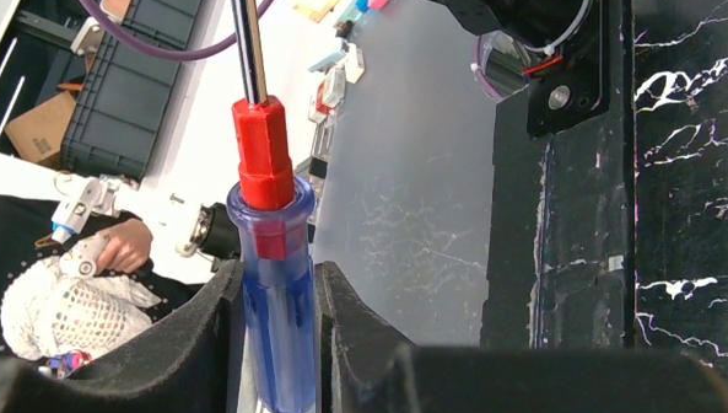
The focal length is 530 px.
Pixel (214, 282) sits 5 inches from the camera.
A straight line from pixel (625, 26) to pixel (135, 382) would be 17 inches long.
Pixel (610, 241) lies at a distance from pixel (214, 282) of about 12 inches.
